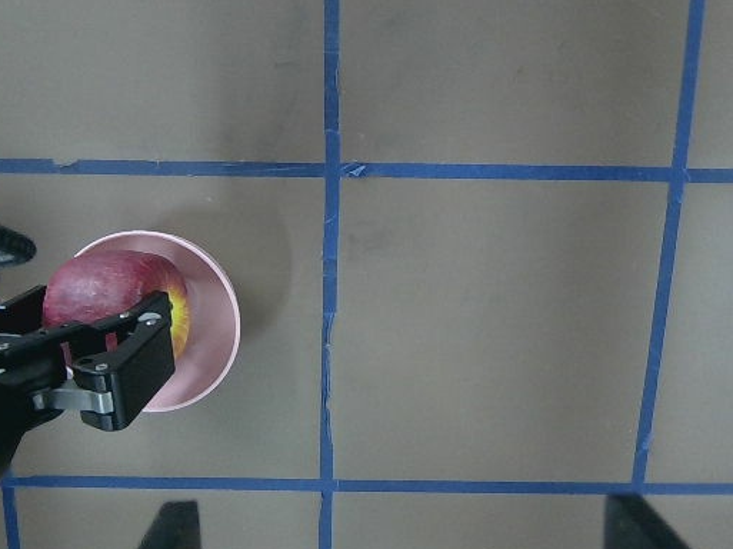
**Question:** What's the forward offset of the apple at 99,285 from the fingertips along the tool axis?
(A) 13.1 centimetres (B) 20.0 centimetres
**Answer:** B

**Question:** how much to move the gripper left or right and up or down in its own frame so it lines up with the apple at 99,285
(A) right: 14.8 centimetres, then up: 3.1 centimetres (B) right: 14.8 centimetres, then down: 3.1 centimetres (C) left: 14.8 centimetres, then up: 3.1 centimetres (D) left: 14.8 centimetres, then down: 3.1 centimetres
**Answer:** C

